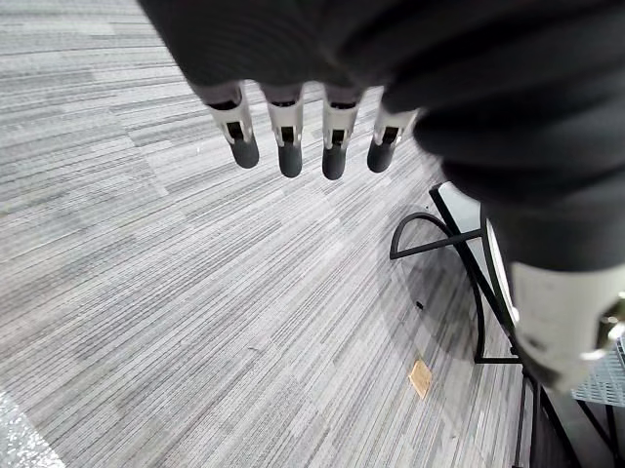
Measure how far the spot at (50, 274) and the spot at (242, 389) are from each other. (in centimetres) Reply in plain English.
Straight-line distance, the spot at (50, 274) to the spot at (242, 389): 39.1 centimeters.
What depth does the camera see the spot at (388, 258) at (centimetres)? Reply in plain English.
The spot at (388, 258) has a depth from the camera of 111.3 centimeters.
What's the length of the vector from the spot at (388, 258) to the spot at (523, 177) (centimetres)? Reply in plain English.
As the crow flies, the spot at (388, 258) to the spot at (523, 177) is 107.3 centimeters.
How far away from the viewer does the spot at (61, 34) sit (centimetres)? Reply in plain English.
The spot at (61, 34) has a depth from the camera of 56.0 centimeters.
